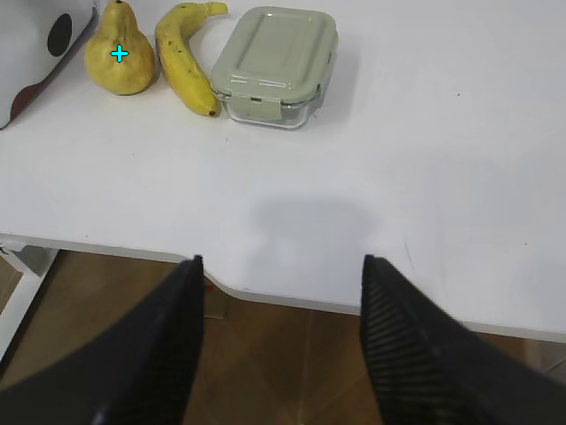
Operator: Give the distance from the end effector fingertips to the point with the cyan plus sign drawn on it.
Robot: 15.3 inches
